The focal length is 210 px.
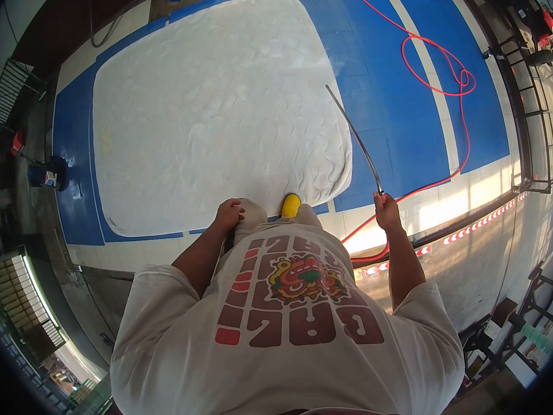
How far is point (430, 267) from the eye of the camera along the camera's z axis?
131.2cm

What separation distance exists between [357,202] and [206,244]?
3.518 feet

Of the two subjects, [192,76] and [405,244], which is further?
[192,76]

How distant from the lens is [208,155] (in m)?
1.28

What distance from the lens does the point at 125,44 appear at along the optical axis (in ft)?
3.48

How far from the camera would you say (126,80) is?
116.4 centimetres

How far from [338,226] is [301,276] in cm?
108.8

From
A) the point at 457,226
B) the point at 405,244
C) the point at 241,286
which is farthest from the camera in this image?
the point at 457,226

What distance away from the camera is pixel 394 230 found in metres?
0.51

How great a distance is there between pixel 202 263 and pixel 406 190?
1.34m

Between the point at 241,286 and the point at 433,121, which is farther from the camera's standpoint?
the point at 433,121

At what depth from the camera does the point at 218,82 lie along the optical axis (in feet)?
3.82

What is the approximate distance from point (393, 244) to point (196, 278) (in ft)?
1.54

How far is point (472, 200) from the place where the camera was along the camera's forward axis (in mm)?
1216

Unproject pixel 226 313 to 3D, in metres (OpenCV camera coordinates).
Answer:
(-0.059, 0.130, 0.228)

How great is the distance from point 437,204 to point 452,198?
174mm

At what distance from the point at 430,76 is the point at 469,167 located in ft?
2.55

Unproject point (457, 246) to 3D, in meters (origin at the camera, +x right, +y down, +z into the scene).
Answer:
(1.446, 0.390, 1.236)

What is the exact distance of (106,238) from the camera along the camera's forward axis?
1482mm

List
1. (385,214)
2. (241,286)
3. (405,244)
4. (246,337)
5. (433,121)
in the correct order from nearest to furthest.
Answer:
(246,337) → (241,286) → (405,244) → (385,214) → (433,121)

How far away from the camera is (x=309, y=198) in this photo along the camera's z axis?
1.26 m

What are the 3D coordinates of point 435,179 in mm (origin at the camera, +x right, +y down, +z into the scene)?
(1123, -153, 1181)
